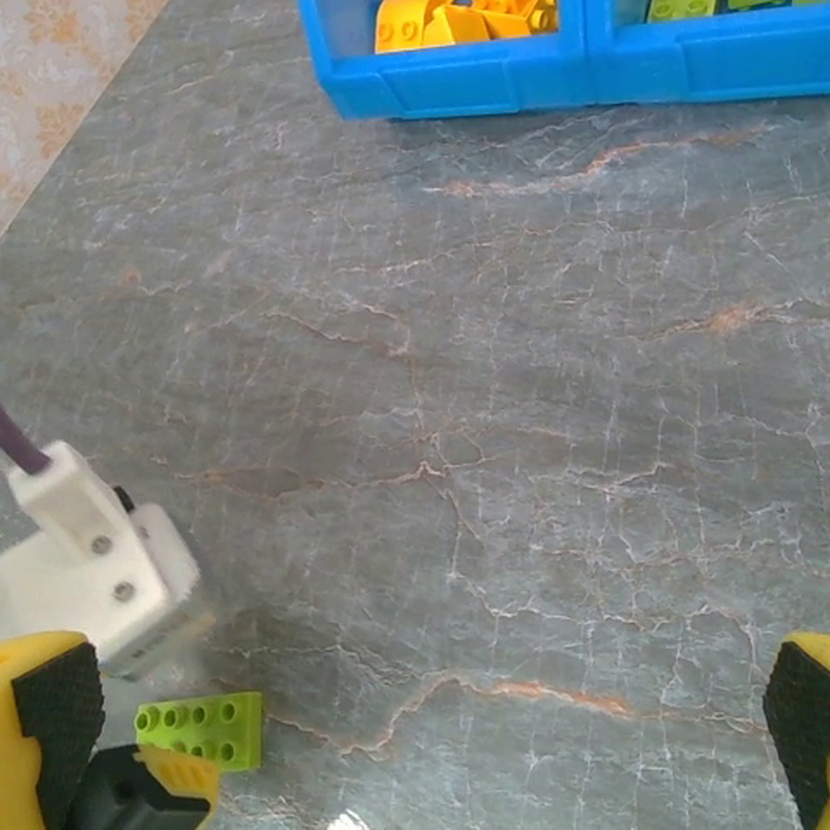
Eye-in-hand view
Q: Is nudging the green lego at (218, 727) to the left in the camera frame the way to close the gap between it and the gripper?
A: no
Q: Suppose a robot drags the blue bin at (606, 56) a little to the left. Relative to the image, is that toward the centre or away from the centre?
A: toward the centre
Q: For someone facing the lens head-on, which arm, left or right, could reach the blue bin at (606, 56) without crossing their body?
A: left
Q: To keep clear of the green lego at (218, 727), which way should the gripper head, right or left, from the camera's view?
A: right
